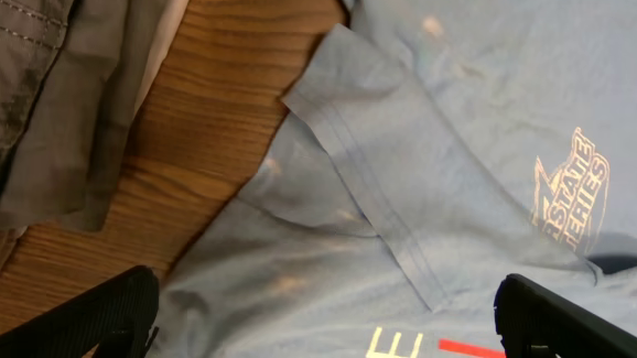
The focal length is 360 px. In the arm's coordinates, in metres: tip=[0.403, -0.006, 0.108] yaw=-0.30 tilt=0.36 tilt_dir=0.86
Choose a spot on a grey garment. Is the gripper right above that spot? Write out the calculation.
Grey garment: pixel (55, 175)
Going straight down, the gripper lands at: (298, 193)
Offset right in the picture ~ -0.094 m
Offset up in the picture ~ 0.022 m
Picture right, in the arm's axes = (cos(yaw), sin(yaw)) = (cos(-0.30), sin(-0.30)) = (0.955, -0.296)
Picture up, in the arm's axes = (-sin(yaw), cos(yaw)) = (0.296, 0.955)
Move = offset right * picture right + offset up * picture up = -0.094 * (0.955, -0.296) + 0.022 * (0.296, 0.955) = (-0.083, 0.049) m
Goal = tip + move = (0.403, -0.006) + (-0.083, 0.049) = (0.320, 0.043) m
Length of the move = sqrt((-0.083)**2 + 0.049**2) = 0.096 m
Lined up (within 0.02 m)? 0.096 >= 0.02, so no
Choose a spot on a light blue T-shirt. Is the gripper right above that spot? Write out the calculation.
Light blue T-shirt: pixel (472, 164)
Going straight down, the gripper lands at: (298, 193)
Offset right in the picture ~ 0.104 m
Offset up in the picture ~ 0.016 m
Picture right, in the arm's axes = (cos(yaw), sin(yaw)) = (cos(-0.30), sin(-0.30)) = (0.955, -0.296)
Picture up, in the arm's axes = (-sin(yaw), cos(yaw)) = (0.296, 0.955)
Move = offset right * picture right + offset up * picture up = 0.104 * (0.955, -0.296) + 0.016 * (0.296, 0.955) = (0.104, -0.016) m
Goal = tip + move = (0.403, -0.006) + (0.104, -0.016) = (0.507, -0.022) m
Length of the move = sqrt(0.104**2 + (-0.016)**2) = 0.105 m
Lined up (within 0.02 m)? 0.105 >= 0.02, so no
